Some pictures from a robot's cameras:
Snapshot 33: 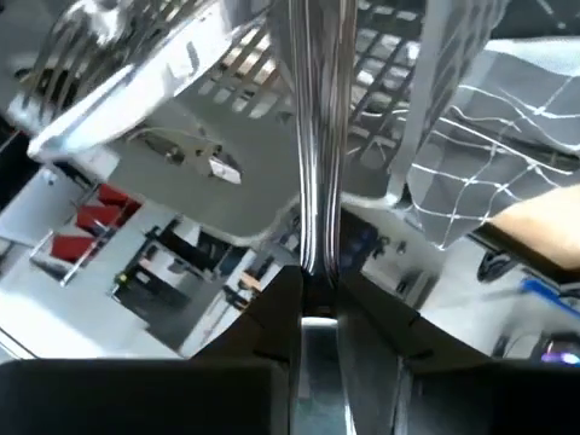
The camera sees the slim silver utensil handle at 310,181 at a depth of 0.09 metres.
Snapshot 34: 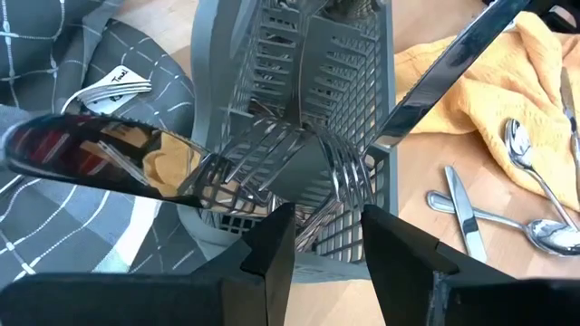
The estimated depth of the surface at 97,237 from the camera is 0.18 metres.
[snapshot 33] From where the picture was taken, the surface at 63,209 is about 3.86 metres away.
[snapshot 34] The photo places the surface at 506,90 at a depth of 0.35 metres.
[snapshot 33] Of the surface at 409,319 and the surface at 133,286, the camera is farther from the surface at 133,286.
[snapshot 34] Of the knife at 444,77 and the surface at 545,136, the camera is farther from the surface at 545,136.
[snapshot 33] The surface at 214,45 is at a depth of 0.14 metres.
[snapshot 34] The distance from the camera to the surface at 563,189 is 0.36 metres.
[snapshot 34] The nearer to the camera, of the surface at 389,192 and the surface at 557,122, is the surface at 389,192.
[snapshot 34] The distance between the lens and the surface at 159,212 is 0.19 metres.
